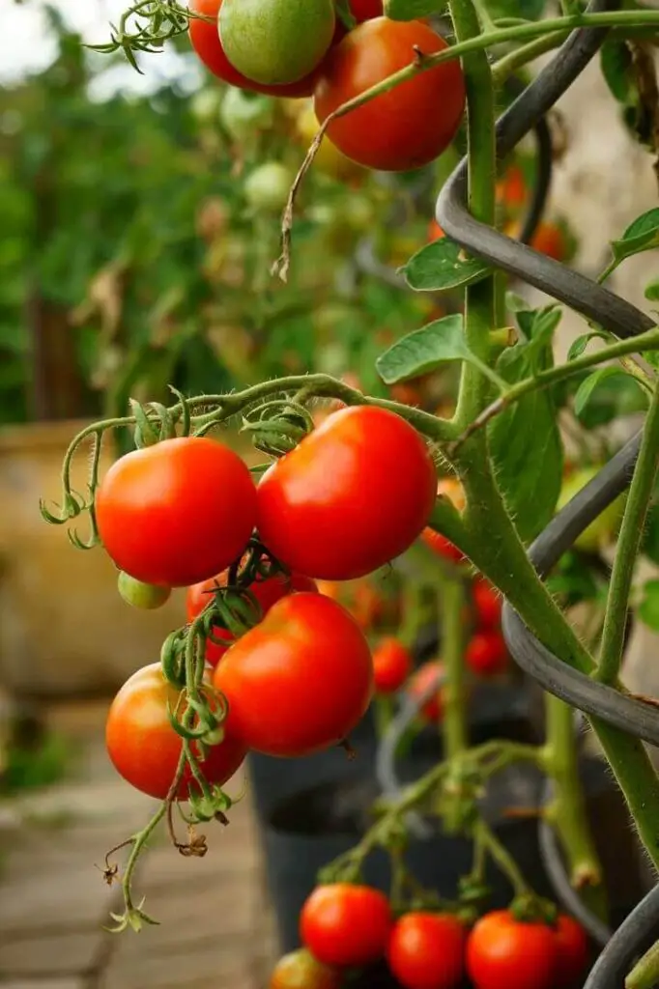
1. For a two-finger grasp, how wide is the red tomato at <347, 494>?
roughly 0.069 m
2. For a two-finger grasp, how wide is the cluster of tomatoes at <291, 620>?
roughly 0.115 m
3. Is the tomato leaf at <530, 429> or the cluster of tomatoes at <291, 620> the larger object?
the cluster of tomatoes
4. Where along the depth axis is the red tomato at <347, 494>, counting from the camera?
roughly 0.649 m
5. Give the depth of the cluster of tomatoes at <291, 620> relative to the camera.
roughly 0.674 m
6. Let me know the depth of the tomato leaf at <530, 429>.
roughly 0.788 m
